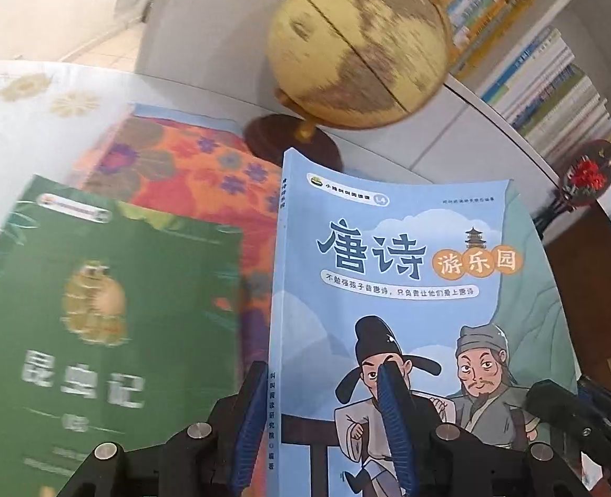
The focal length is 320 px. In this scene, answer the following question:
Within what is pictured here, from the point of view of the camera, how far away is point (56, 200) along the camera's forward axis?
6.53 inches

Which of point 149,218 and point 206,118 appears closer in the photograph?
point 149,218

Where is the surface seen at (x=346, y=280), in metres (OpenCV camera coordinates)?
(0.020, 0.016, 0.157)

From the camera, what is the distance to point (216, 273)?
0.639 feet

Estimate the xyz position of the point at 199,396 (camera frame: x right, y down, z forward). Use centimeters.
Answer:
(-5.5, 7.3, 14.5)

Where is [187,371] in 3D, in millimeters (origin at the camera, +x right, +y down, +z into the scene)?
(-62, 62, 151)

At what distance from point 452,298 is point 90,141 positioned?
35.9 centimetres

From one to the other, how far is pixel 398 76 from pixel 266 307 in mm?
229

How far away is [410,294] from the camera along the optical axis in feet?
0.536

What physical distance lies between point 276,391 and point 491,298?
12.6 centimetres

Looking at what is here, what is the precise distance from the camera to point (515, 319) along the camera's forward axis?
0.146 m

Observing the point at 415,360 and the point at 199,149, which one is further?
the point at 199,149

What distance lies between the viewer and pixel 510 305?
0.496ft

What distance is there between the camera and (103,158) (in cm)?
24.6

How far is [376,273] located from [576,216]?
2.777 ft

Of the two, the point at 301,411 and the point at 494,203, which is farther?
the point at 494,203

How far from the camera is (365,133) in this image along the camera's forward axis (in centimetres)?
51.4

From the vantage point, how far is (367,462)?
109 mm

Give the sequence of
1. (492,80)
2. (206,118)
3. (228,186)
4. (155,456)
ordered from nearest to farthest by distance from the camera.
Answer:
(155,456) < (228,186) < (206,118) < (492,80)

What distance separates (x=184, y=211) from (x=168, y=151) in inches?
3.21

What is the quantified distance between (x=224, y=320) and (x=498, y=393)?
153 mm

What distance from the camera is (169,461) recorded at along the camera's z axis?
0.059 meters

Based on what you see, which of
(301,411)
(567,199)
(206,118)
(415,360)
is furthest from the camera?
(567,199)
